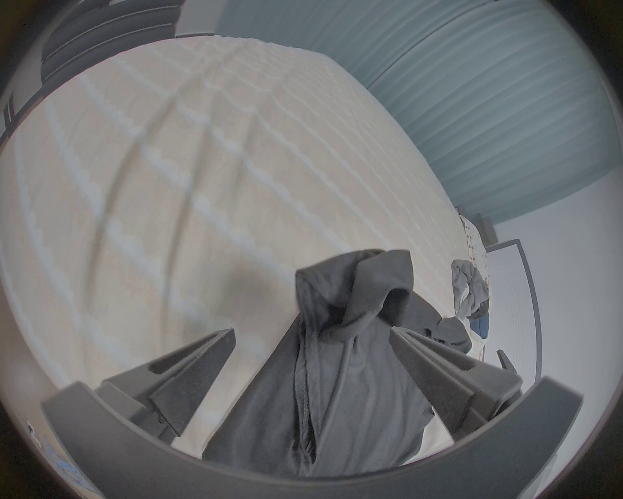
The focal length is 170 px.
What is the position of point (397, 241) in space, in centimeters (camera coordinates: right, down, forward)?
(17.2, -1.5, 30.9)

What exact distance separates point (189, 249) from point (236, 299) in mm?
59

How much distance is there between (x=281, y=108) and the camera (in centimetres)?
23.6

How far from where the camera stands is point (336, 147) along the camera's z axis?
0.939 feet

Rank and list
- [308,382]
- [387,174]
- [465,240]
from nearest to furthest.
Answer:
[308,382], [387,174], [465,240]

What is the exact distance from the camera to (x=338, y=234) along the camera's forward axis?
222mm

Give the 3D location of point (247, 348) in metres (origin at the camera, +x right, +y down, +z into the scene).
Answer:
(-0.054, 0.087, 0.128)

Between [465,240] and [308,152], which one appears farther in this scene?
[465,240]

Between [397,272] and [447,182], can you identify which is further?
[447,182]

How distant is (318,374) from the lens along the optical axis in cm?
14.4

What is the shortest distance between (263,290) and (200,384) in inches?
3.92

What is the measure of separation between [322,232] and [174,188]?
0.17 meters

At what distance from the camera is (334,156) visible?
0.893 ft

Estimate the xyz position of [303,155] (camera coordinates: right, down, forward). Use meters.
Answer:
(-0.010, -0.137, 0.228)

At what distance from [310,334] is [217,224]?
137mm

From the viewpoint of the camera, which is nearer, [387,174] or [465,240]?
[387,174]

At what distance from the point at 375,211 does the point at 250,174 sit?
0.22m

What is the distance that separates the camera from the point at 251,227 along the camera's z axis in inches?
6.29

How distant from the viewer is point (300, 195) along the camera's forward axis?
20.5 centimetres

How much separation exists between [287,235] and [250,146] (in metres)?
0.12

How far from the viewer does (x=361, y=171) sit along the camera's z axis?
1.014 ft

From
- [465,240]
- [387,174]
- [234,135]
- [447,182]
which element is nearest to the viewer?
[234,135]

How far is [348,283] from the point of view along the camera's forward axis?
7.55 inches
